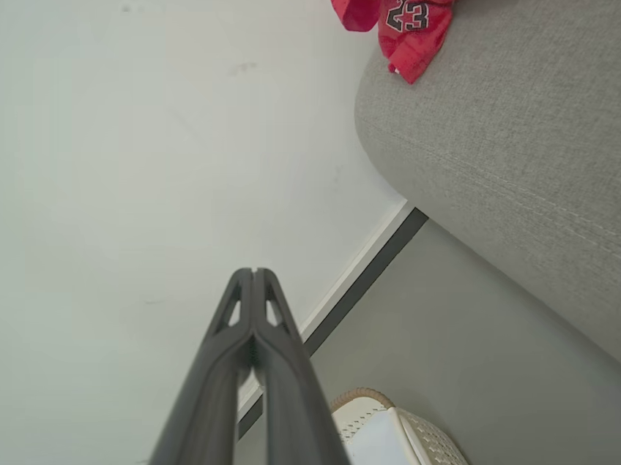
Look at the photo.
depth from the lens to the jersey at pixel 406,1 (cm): 29
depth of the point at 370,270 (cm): 73
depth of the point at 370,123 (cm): 40
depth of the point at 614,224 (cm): 17
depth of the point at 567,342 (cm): 46
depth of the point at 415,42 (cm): 30
